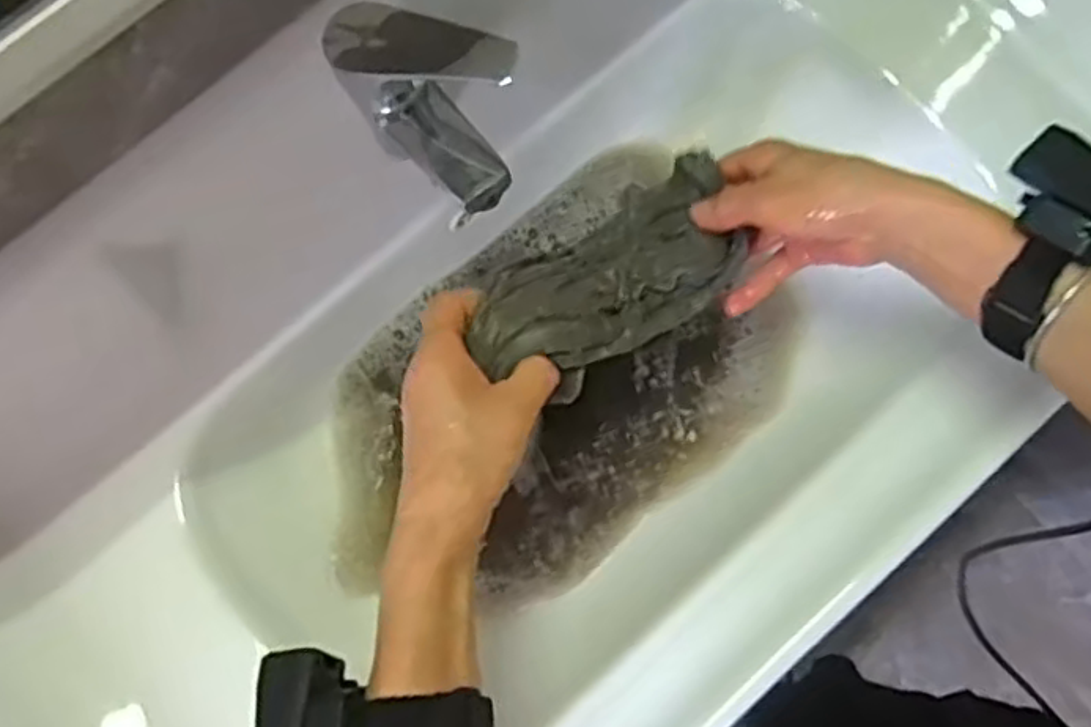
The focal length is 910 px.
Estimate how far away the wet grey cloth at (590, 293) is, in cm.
51.7
